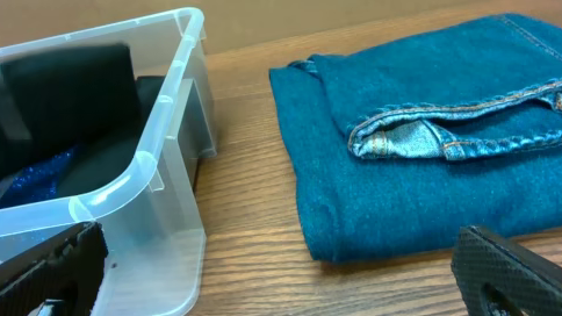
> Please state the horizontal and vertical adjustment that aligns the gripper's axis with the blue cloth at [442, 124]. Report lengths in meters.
Right 0.125 meters; down 0.063 meters
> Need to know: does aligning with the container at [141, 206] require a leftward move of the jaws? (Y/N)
Y
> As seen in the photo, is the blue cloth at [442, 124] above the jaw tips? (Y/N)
Y
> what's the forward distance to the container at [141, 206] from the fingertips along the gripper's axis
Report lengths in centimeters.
8.7 centimeters
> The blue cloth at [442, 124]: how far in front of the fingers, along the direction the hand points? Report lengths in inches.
7.3 inches
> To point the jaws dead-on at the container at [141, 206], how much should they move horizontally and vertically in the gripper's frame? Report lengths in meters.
Left 0.074 meters; down 0.061 meters
